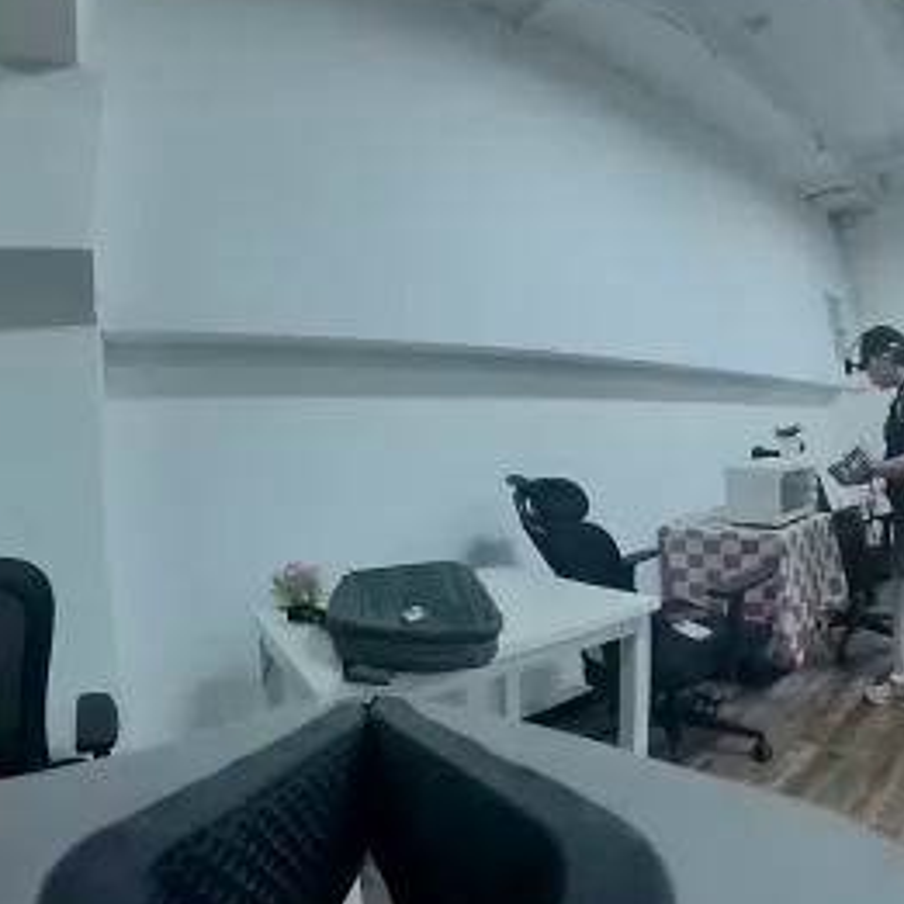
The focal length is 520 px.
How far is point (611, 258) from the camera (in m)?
2.06
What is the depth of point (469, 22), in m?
1.85
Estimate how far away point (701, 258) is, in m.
2.42
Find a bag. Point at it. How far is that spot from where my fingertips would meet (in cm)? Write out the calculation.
Where the fingertips would meet: at (347, 688), depth ≈ 10.7 cm
Bag: at (379, 625), depth ≈ 84.1 cm
Ahead = object depth - fingertip depth = 84.1 - 10.7 = 73.4 cm
Right of the fingertips ≈ 0.7 cm
Down from the fingertips ≈ 25.0 cm
Straight-line distance = √(ahead² + right² + down²) = √(73.4² + 0.7² + 25.0²) = 77.5 cm
